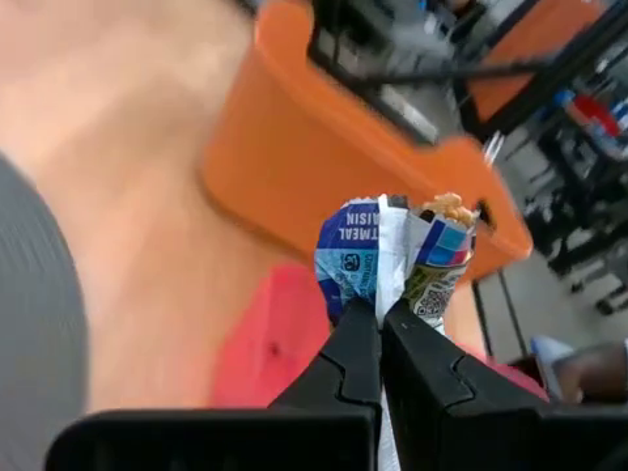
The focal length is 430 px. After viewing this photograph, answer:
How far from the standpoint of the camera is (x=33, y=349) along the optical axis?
0.203m

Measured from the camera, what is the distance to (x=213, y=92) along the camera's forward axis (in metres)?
0.470

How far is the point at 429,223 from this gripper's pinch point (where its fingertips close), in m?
0.028

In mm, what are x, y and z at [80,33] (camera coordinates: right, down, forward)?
(-208, -181, 387)

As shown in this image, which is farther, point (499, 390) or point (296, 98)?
point (296, 98)

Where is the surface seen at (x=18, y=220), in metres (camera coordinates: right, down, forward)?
(-0.162, -0.008, 0.239)

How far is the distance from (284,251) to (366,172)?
11.1 centimetres

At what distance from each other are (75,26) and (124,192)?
19.7 centimetres

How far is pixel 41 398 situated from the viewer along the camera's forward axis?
0.193m

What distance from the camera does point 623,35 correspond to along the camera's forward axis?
0.570 meters

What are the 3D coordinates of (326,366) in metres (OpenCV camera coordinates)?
(0.002, 0.022, 0.070)

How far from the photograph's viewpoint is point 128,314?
0.807 feet

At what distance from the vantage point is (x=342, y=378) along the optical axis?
0.066 m

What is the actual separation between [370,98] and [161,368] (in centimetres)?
54.5

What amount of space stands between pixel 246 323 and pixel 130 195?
0.122 m

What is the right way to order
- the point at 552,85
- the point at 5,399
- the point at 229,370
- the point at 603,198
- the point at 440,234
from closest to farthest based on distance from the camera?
the point at 440,234 → the point at 5,399 → the point at 229,370 → the point at 552,85 → the point at 603,198

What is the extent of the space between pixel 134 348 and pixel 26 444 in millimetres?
65

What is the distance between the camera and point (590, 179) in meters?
3.002

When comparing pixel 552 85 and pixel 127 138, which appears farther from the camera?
pixel 552 85

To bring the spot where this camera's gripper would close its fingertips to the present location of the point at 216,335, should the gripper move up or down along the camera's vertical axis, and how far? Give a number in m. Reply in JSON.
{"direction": "down", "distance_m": 0.044}

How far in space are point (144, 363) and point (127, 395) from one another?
0.80 inches

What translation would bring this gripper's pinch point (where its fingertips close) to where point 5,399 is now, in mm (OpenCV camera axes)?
(-147, 50, 77)

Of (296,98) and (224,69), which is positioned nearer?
(296,98)

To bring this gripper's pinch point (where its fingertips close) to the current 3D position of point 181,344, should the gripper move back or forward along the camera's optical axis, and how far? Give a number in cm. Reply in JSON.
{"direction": "forward", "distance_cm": 14.5}

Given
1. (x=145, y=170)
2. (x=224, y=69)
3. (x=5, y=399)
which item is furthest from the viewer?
(x=224, y=69)

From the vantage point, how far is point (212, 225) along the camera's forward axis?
0.335 meters

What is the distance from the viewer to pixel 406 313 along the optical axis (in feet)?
0.314
